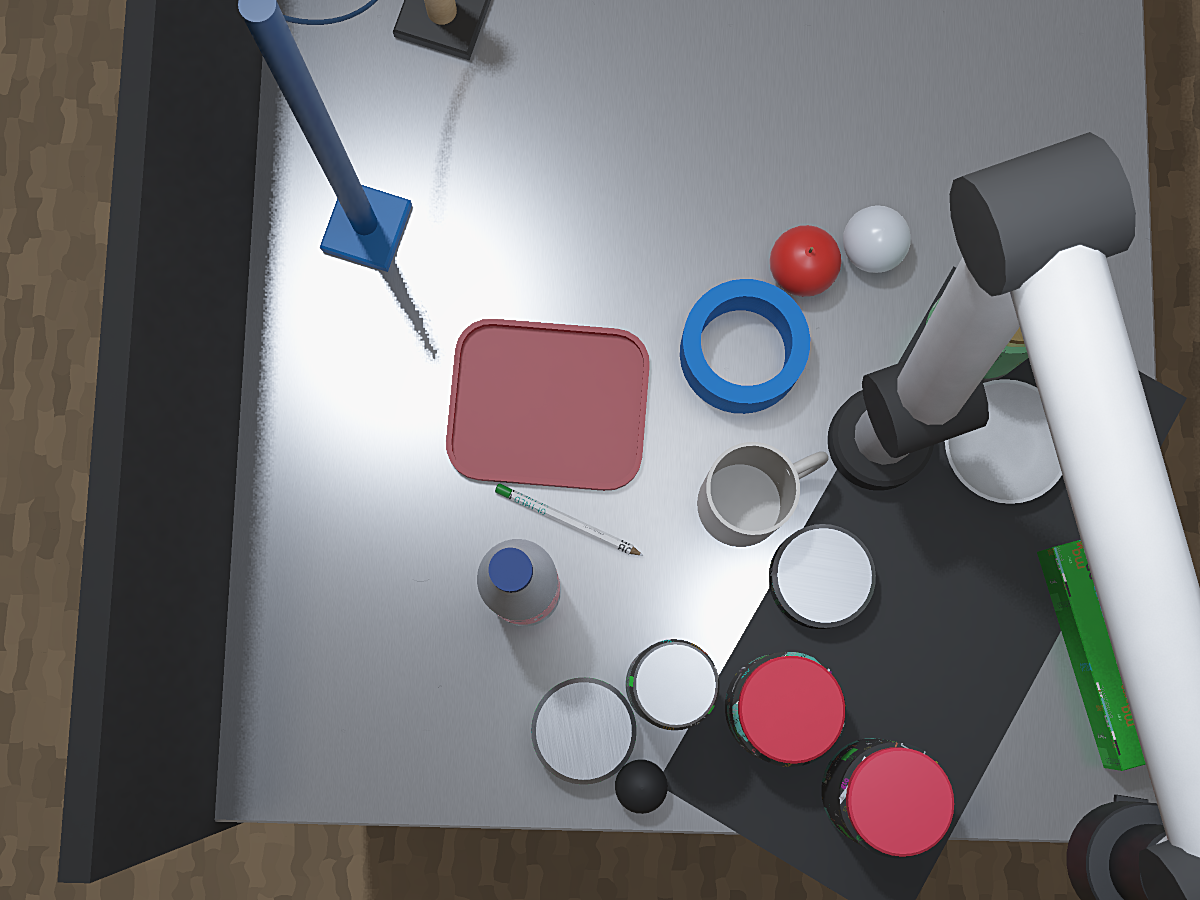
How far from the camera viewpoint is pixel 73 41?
228.8cm

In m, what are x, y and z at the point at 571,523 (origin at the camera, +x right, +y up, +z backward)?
(-0.024, -0.062, -1.255)

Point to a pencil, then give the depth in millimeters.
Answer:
(566, 520), 1255 millimeters

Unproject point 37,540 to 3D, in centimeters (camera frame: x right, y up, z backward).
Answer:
(-81.5, -13.1, -216.9)

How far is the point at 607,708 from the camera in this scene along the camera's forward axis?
1.205 m

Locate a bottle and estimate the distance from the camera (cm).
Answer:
(519, 582), 102.5 cm

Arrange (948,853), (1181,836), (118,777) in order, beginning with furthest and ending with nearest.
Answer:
(948,853) > (118,777) > (1181,836)

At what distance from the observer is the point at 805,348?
4.063 feet

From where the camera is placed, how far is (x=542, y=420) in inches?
50.14

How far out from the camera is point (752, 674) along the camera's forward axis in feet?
3.780

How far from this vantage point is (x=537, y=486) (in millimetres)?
1268

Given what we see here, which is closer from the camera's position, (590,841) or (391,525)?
(391,525)

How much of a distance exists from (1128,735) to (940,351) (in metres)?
0.441

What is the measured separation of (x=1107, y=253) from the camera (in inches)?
29.95

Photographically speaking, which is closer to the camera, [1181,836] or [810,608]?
[1181,836]

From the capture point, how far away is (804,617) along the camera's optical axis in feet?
3.992

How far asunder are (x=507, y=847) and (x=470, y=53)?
120.2 cm

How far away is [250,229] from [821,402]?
0.515 m

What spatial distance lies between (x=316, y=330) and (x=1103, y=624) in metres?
0.699
